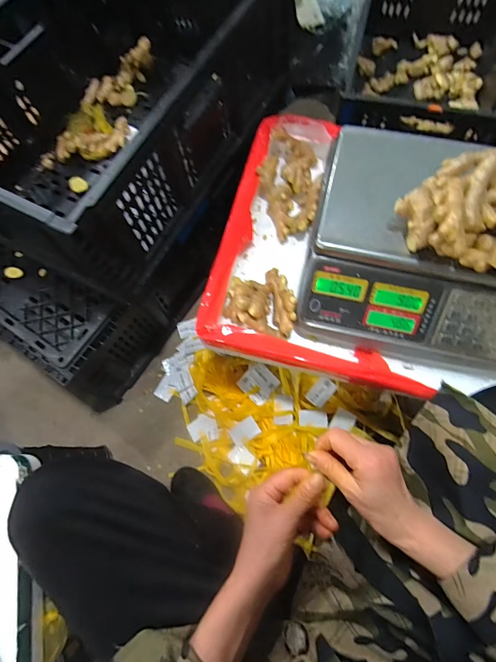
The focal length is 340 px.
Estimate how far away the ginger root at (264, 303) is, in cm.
52.7
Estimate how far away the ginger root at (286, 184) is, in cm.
61.4
